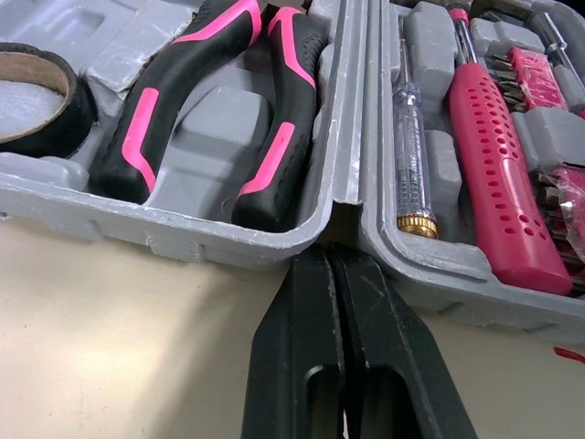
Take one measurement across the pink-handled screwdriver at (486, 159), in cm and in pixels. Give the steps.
Real size ~ 2.1 cm
Opposite edges: (462, 169), (520, 147)
Apparent size = sqrt((520 - 462)**2 + (169 - 147)**2) = 62 px
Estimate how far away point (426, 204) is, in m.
0.10
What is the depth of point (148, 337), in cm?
8.3
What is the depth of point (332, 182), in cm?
8.9
